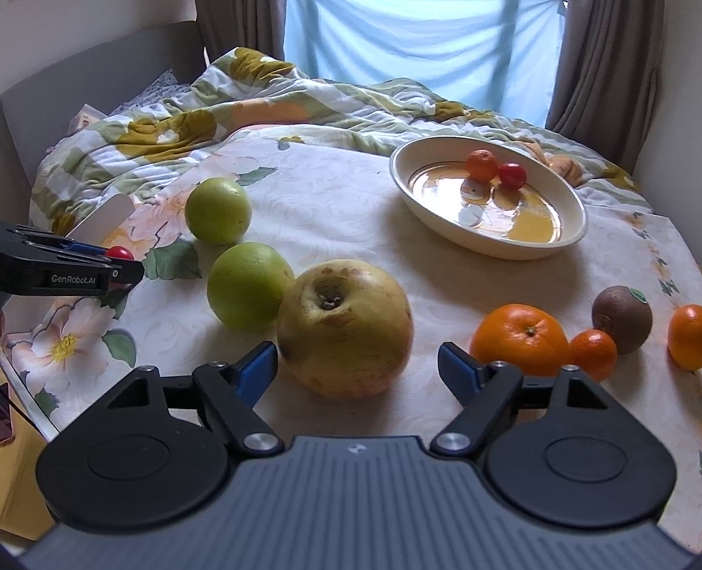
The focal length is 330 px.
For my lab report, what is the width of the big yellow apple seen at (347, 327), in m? About 0.066 m, judging by the image.
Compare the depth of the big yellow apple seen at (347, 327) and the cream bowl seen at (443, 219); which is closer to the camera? I'd say the big yellow apple.
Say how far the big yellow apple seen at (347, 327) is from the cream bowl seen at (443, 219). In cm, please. About 12.5 cm apart.
